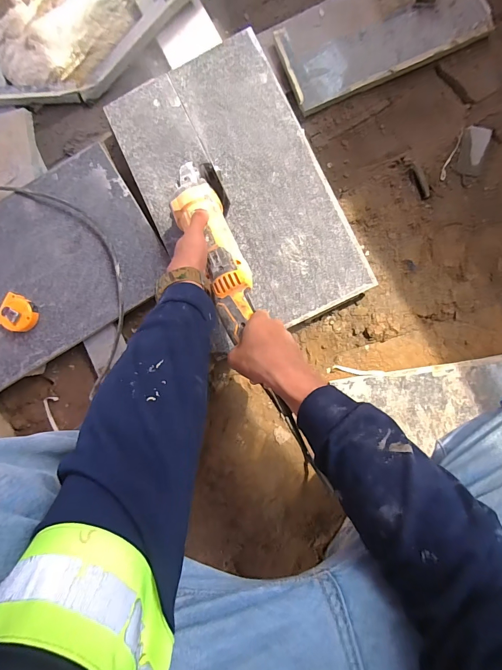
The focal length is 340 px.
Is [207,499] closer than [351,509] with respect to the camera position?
No

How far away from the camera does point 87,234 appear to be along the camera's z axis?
60.1 cm

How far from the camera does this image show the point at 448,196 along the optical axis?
0.576 meters

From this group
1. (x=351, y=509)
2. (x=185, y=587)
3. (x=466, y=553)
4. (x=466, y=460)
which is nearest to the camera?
(x=466, y=553)

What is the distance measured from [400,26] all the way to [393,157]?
21.1 cm

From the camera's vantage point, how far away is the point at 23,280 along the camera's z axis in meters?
0.602

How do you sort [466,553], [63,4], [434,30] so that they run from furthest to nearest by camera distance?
[63,4] → [434,30] → [466,553]

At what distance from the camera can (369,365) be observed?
587mm

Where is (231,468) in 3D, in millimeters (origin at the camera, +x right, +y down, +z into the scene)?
(-36, 243, 608)

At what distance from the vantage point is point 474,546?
0.724 ft

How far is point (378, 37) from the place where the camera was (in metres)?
0.571

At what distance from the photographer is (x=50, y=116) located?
0.652 metres

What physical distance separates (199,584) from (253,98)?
2.207ft

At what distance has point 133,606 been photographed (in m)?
0.174

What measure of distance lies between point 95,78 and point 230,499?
821 mm

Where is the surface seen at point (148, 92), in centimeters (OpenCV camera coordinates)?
(-18.0, -42.5, 58.8)

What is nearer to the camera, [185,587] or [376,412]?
[185,587]

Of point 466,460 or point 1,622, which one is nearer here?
point 1,622

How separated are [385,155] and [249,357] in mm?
470

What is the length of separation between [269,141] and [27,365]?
1.877ft

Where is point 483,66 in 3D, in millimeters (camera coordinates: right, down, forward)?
(397, -460, 574)

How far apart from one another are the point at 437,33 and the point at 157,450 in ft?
2.527

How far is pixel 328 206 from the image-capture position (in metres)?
0.554
